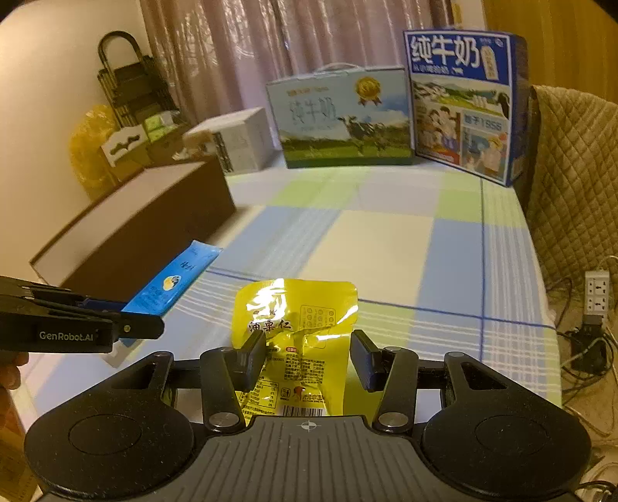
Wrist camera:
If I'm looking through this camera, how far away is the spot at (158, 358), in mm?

82 mm

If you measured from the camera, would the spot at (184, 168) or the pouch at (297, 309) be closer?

the pouch at (297, 309)

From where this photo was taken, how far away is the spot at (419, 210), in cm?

41.4 cm

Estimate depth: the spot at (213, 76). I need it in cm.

145.1 cm

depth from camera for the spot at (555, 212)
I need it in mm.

446 mm

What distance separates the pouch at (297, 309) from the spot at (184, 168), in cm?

47.5 cm

